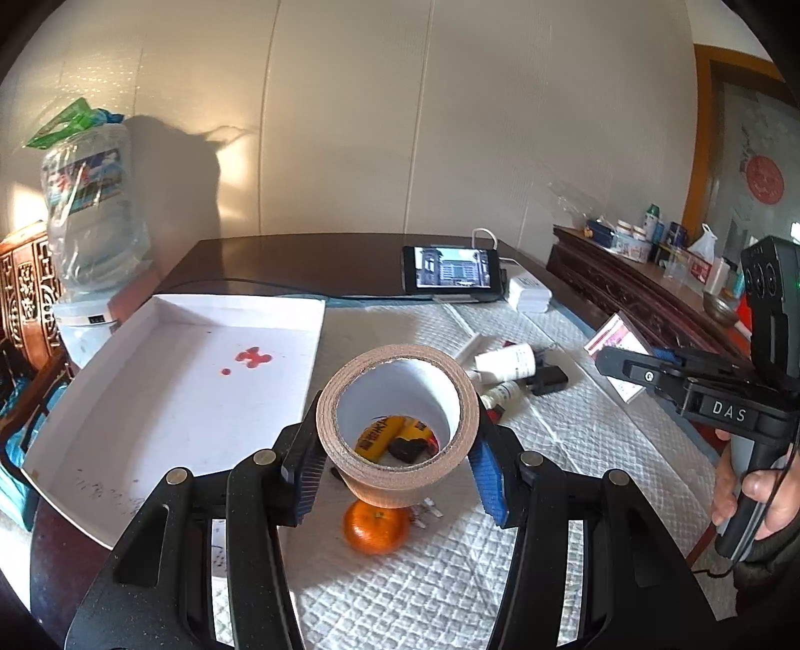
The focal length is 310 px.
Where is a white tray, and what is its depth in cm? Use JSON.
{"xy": [154, 405], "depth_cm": 22.0}
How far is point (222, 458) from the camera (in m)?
0.195
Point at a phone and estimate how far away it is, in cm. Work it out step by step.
Location: (431, 269)
Edges: (450, 295), (454, 246)
Apparent size = √((454 − 450)² + (295 − 246)²) = 49 px
Physical size ≈ 7.6 cm
Distance = focal length × physical size ÷ apparent size = 310 × 7.6 ÷ 49 = 48.1 cm
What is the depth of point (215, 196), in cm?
63.3
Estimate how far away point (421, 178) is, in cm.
74.1
